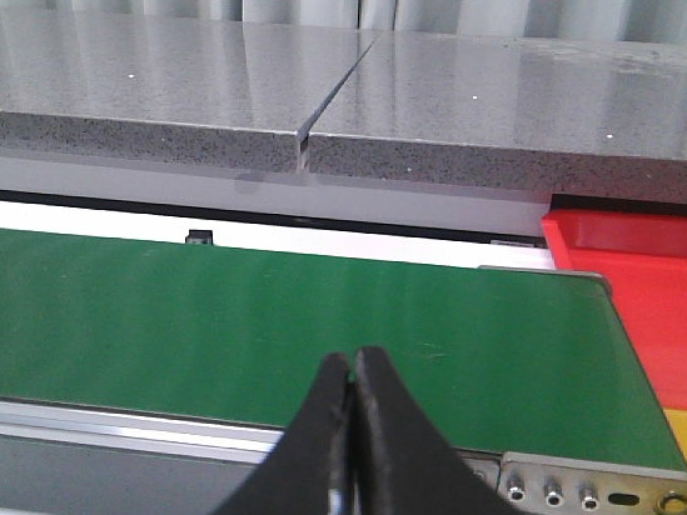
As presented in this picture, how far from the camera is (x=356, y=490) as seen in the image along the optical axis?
95mm

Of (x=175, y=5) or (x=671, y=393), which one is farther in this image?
(x=175, y=5)

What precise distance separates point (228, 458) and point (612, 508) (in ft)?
0.518

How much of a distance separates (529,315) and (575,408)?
71 mm

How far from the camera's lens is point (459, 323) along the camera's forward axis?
32.8 centimetres

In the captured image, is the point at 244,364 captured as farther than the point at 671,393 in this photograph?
No

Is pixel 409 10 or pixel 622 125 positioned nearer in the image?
pixel 622 125

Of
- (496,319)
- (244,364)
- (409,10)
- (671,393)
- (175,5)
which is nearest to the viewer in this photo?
(244,364)

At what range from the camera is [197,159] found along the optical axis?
558mm

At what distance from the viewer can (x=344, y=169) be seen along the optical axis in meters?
0.540

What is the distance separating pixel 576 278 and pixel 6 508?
32.9 cm

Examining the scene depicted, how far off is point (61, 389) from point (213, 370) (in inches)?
2.58

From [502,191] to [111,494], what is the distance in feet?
1.260

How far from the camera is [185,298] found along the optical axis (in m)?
0.344

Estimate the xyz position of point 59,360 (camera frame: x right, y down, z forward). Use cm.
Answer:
(-13.4, 4.9, 29.7)

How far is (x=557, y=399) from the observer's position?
11.01 inches

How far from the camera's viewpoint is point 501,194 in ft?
1.763

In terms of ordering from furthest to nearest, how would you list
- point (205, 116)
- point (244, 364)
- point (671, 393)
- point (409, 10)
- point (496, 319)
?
1. point (409, 10)
2. point (205, 116)
3. point (671, 393)
4. point (496, 319)
5. point (244, 364)

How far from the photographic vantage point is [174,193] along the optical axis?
593 millimetres

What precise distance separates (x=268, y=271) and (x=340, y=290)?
0.157 feet

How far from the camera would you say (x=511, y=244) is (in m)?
0.559

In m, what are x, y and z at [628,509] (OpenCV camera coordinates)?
(0.113, 0.099, 0.246)

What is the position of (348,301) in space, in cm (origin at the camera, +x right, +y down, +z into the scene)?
(0.3, 2.5, 34.4)
